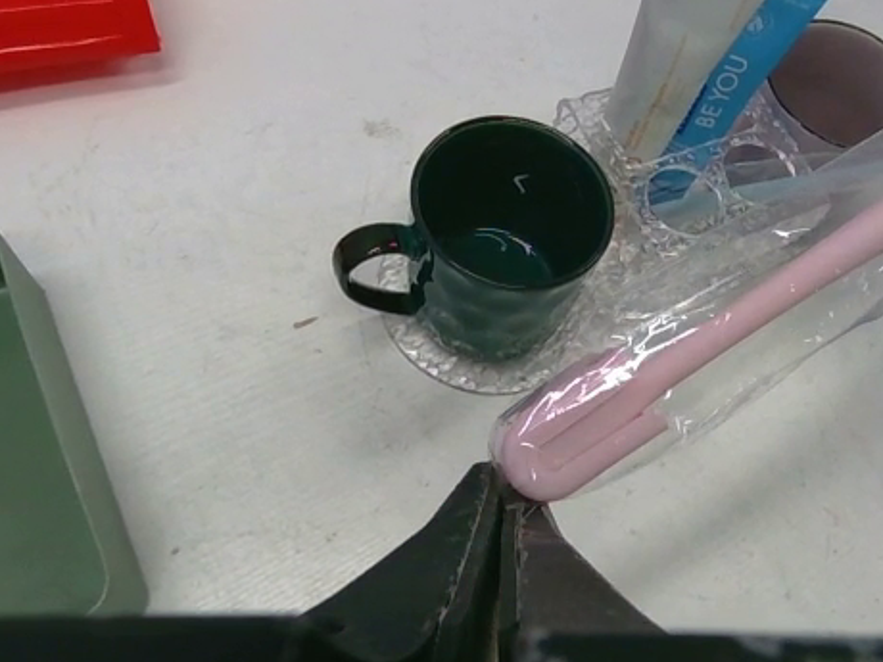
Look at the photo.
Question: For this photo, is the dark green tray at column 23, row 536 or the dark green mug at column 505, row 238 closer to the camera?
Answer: the dark green tray

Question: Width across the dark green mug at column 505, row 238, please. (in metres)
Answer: 0.081 metres

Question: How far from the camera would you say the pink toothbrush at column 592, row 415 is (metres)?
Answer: 0.122 metres

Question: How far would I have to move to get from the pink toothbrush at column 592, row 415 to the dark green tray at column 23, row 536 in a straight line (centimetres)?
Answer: 30.0 centimetres

